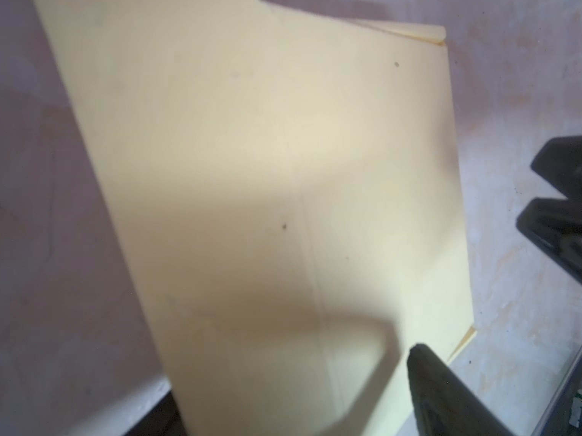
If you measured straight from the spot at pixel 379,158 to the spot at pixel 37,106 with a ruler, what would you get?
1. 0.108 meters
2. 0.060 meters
1
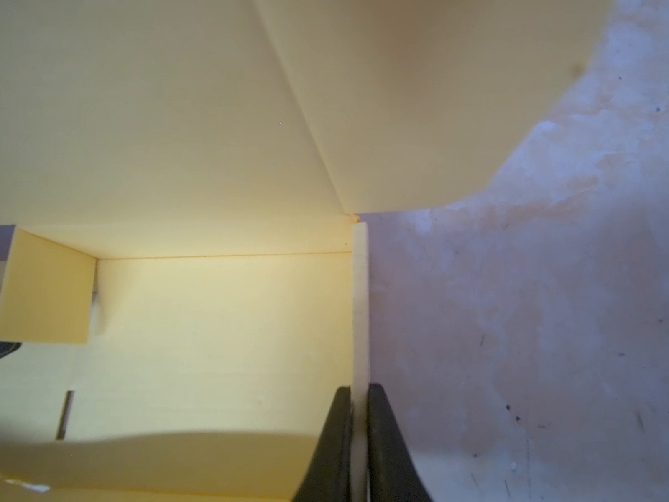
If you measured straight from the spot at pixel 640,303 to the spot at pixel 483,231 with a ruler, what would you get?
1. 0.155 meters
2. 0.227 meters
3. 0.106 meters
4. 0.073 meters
4
